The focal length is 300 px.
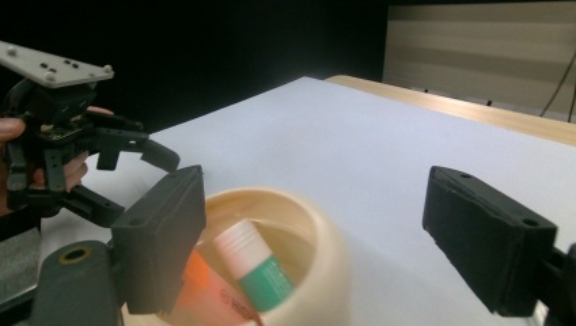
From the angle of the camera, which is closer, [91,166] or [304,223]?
[304,223]

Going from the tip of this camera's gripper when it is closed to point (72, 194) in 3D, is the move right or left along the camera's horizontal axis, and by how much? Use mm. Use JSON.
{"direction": "left", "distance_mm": 169}

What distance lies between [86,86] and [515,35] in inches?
58.21

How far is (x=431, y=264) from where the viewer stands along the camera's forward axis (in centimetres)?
22.1

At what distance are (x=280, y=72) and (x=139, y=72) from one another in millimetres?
444

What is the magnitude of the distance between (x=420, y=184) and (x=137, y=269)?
0.944 feet

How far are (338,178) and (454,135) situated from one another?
0.16 metres

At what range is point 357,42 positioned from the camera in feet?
3.97

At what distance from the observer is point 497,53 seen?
1.23 metres

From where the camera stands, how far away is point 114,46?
2.352ft

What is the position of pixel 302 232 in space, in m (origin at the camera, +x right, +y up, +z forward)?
(0.008, -0.037, 0.154)

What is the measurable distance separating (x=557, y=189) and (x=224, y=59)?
818 millimetres

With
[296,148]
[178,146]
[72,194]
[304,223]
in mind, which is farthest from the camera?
[178,146]

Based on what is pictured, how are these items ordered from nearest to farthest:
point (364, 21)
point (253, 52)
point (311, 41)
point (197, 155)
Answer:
point (197, 155), point (253, 52), point (311, 41), point (364, 21)

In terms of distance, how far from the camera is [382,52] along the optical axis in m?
1.35

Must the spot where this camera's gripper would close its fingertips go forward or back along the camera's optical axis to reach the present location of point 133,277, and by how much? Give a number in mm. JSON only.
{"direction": "back", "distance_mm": 47}

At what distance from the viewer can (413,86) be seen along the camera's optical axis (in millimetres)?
1578

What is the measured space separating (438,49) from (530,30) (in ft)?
1.16

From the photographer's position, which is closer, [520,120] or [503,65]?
[520,120]

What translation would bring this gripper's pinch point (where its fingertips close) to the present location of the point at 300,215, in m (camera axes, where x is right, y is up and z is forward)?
(-0.002, -0.020, 0.038)

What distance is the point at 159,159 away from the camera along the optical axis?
307 mm

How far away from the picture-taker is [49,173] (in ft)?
0.71

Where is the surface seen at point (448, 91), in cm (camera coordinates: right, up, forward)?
(79.7, 35.1, 145.0)

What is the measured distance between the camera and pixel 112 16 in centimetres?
69.0

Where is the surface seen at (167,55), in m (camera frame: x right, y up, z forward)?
(-0.320, 0.288, 0.786)

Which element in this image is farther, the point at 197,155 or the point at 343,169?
the point at 197,155

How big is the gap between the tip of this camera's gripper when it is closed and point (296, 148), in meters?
0.28
